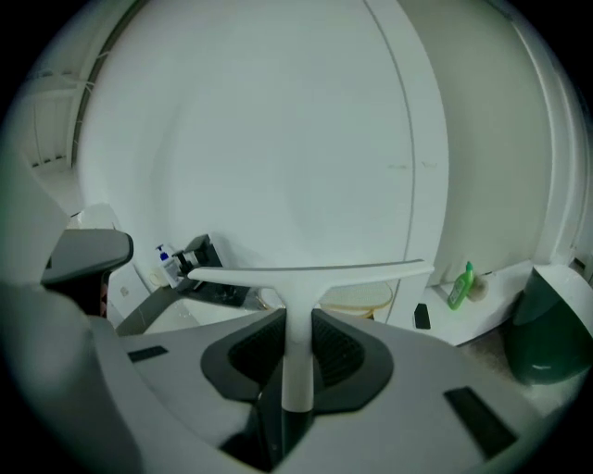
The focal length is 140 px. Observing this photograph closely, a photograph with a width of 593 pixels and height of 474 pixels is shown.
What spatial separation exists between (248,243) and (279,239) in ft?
0.300

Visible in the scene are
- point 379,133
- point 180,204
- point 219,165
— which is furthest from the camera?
point 180,204

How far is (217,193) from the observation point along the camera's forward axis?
32.0cm

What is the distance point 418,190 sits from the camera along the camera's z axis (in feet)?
0.770

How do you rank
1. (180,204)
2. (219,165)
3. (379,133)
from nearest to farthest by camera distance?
(379,133), (219,165), (180,204)

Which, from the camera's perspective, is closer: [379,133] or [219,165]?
[379,133]

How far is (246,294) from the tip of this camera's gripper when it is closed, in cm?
32.1

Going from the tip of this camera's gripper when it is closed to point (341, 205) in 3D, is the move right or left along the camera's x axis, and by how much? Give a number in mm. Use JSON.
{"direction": "right", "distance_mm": 99}

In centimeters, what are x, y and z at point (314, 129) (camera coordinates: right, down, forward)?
(3.2, -21.1, 22.9)

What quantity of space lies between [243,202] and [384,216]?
0.328 m

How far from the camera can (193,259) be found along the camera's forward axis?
43.0cm

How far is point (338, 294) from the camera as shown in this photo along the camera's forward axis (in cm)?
28.1

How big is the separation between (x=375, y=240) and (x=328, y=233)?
0.371 feet

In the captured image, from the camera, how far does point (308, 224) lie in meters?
0.315

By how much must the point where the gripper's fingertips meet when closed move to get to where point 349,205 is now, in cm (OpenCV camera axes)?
(11.6, -12.2, 17.4)

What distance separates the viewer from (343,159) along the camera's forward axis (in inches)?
9.65

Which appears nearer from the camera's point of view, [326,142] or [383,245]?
[326,142]

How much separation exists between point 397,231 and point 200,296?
0.600 metres

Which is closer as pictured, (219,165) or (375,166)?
(375,166)

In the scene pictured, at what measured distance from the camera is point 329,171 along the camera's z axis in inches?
10.23

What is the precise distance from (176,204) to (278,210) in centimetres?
35.2

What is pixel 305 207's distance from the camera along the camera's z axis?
30.0cm

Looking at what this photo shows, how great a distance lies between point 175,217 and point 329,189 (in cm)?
49.2

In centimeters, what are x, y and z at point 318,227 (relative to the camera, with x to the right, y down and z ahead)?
(4.6, -2.3, 31.4)

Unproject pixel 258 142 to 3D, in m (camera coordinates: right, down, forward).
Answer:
(-0.083, -0.202, 0.255)

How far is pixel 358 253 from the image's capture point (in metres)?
0.322

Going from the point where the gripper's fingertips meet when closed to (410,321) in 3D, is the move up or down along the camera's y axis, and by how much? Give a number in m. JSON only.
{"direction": "down", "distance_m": 0.249}
